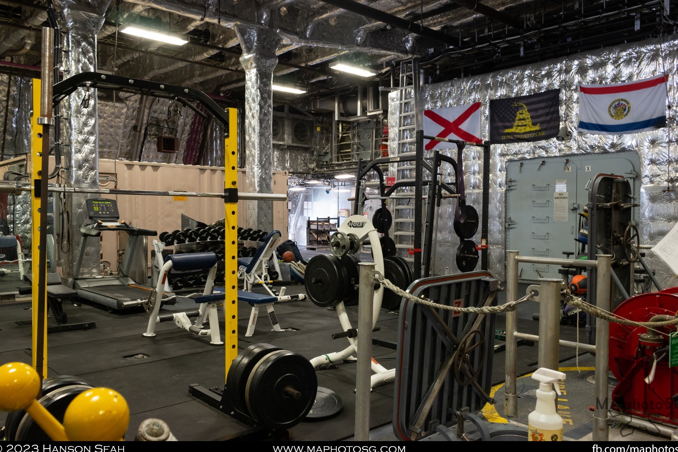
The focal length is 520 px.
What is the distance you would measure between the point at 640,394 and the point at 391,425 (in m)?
1.44

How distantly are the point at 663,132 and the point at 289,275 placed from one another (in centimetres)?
619

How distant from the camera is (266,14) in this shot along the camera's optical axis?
8.54 metres

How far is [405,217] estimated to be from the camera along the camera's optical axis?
392 inches

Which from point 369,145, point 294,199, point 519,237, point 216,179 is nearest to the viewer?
point 519,237

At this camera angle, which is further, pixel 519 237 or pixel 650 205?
pixel 519 237

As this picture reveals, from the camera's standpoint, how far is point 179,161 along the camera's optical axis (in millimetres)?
13594

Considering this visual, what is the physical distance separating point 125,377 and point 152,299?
148 centimetres

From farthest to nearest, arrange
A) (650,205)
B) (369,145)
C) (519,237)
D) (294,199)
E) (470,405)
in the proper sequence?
1. (294,199)
2. (369,145)
3. (519,237)
4. (650,205)
5. (470,405)

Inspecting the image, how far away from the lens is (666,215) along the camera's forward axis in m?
7.01

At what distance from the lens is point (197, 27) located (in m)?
10.2

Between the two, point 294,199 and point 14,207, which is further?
point 294,199

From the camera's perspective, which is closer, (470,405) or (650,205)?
(470,405)

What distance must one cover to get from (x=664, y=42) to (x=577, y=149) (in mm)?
1802

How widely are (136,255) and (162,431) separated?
7.39 m

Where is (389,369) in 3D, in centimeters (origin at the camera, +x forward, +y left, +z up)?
(411, -40, -114)

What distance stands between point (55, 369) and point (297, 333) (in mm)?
2235

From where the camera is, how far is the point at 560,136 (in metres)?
8.12

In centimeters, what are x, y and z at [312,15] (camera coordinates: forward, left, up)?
(904, 46, 369)

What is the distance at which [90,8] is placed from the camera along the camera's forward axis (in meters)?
7.06

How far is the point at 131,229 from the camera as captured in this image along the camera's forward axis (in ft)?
23.4

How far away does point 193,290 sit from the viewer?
8.24 metres

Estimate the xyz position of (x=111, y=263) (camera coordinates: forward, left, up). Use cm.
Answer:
(911, 401, -66)
